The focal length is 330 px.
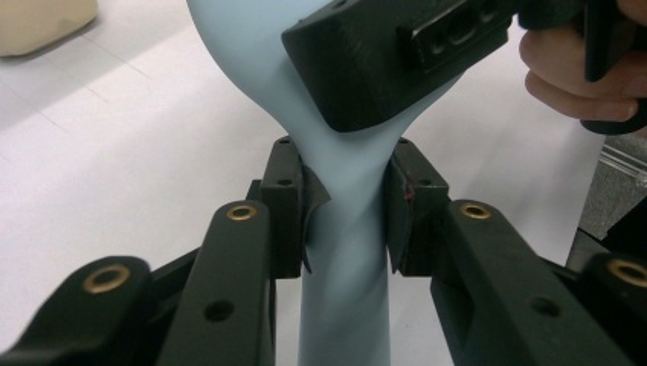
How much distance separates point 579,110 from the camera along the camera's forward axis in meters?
0.135

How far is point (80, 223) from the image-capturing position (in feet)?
0.549

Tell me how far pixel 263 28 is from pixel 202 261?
55 millimetres

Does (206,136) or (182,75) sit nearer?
(206,136)

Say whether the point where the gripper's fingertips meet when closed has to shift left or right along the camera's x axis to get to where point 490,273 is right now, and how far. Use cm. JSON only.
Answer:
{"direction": "right", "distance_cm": 2.4}

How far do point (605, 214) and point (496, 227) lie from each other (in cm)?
126.7

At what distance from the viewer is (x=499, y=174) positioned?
202 mm

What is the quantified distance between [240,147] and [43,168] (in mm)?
107

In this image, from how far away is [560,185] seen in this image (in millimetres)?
201

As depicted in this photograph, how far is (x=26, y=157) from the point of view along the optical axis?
0.607ft

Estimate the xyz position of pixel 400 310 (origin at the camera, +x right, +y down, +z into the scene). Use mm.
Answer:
(36, 60, 156)

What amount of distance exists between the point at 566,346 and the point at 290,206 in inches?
2.27

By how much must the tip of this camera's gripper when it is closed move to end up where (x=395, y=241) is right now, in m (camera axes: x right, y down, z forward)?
(0.015, 0.020, -0.019)

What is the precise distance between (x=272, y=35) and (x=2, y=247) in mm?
176

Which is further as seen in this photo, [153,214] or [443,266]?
[153,214]

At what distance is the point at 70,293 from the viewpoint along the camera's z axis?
0.179ft

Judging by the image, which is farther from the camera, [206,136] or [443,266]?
[206,136]

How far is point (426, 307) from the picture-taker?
15.8cm

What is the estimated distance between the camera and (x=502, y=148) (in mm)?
213

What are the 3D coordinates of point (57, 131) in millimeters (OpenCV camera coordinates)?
(-159, -31, 195)

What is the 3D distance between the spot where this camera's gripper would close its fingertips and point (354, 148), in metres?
0.016

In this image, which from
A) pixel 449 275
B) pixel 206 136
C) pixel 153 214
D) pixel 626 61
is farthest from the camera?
pixel 206 136

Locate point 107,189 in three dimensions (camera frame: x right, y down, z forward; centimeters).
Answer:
(-11.7, 0.3, 17.8)

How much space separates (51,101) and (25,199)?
2.81 inches

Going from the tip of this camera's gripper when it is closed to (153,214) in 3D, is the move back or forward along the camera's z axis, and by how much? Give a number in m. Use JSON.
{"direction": "forward", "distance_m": 0.065}

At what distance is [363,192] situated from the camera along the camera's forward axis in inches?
3.76

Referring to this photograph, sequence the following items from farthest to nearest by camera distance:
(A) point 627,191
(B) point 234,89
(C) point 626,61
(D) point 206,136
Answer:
(A) point 627,191 → (B) point 234,89 → (D) point 206,136 → (C) point 626,61
